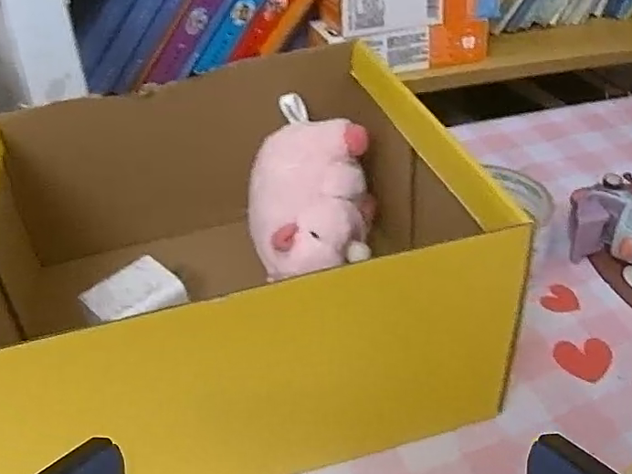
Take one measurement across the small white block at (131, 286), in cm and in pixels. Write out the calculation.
Physical size ≈ 5.9 cm
Edge pixels: (79, 301), (177, 275)
Apparent size = √((177 − 79)² + (301 − 275)²) = 101 px
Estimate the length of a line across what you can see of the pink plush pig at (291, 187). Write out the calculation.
Physical size ≈ 7.0 cm
Edge pixels: (247, 191), (366, 181)
Apparent size = √((366 − 247)² + (191 − 181)²) = 119 px
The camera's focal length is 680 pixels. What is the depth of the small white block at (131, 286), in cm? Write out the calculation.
Distance from the camera = focal length × physical size ÷ apparent size = 680 × 5.9 ÷ 101 = 39.7 cm
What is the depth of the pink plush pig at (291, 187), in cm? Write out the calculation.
Distance from the camera = focal length × physical size ÷ apparent size = 680 × 7.0 ÷ 119 = 40.0 cm
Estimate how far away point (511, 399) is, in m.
0.338
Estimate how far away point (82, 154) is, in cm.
39.9
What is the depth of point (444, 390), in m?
0.301
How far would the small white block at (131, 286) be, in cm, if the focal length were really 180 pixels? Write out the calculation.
Distance from the camera = focal length × physical size ÷ apparent size = 180 × 5.9 ÷ 101 = 10.5 cm
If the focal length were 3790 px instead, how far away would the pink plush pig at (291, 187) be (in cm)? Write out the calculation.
Distance from the camera = focal length × physical size ÷ apparent size = 3790 × 7.0 ÷ 119 = 222.9 cm
